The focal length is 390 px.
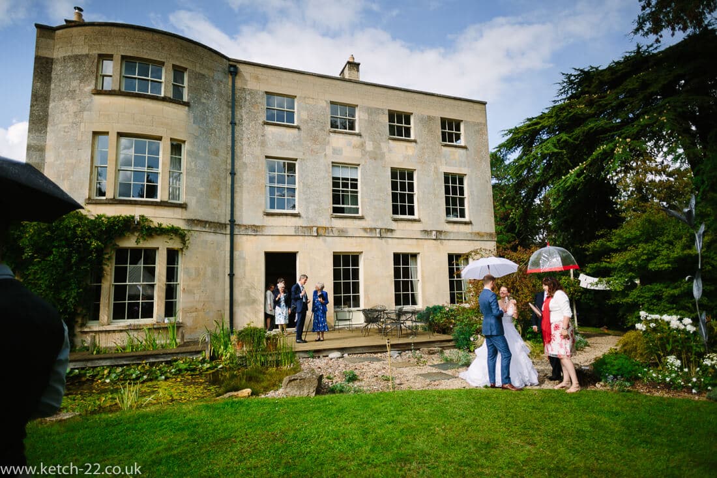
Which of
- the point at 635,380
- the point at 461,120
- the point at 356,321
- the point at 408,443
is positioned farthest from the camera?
the point at 461,120

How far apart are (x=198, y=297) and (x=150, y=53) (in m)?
8.10

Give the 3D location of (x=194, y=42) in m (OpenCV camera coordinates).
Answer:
(-5.65, -6.76, 13.51)

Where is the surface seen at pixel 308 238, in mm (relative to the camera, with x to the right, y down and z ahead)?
(-1909, -25, 15000)

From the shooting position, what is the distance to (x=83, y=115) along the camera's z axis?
1214cm

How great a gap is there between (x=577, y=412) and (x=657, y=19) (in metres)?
11.4

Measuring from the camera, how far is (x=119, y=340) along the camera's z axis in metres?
11.3

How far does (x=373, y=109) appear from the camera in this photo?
16.8 meters

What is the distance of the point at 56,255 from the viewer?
10758mm

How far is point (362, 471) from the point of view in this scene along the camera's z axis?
3.85 meters

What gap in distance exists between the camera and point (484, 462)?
4035mm

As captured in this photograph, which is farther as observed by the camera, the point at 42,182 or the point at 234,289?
the point at 234,289

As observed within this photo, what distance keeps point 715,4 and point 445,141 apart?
405 inches

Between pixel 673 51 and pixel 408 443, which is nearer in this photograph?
pixel 408 443

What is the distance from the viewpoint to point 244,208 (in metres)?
14.3

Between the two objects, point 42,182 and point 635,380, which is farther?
point 635,380

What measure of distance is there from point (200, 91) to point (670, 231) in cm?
1678

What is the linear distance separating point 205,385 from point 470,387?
5.21m

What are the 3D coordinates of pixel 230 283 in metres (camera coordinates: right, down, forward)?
(-4.46, 1.57, 13.64)

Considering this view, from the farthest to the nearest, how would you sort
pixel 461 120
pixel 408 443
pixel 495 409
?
pixel 461 120 > pixel 495 409 > pixel 408 443

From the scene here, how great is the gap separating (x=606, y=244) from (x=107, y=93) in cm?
1810

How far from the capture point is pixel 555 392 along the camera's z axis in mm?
6602

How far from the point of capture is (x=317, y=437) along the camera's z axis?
4703mm
